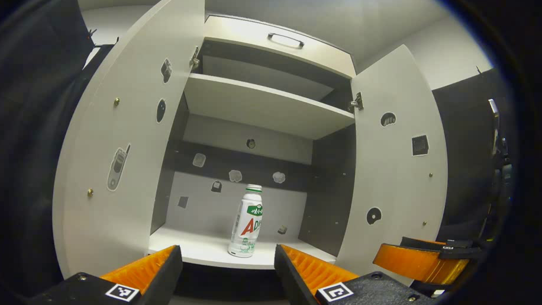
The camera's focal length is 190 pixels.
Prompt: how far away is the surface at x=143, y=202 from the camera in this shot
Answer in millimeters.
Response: The depth is 241 mm.

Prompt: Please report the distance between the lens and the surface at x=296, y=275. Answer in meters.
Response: Close to 0.098 m.

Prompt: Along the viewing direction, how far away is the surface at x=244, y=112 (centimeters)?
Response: Roughly 57.1 cm.

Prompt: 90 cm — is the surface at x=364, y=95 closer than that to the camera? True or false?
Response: true

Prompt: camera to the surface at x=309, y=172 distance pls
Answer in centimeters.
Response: That's 72.0 cm.

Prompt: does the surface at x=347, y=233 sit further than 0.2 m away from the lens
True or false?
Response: true

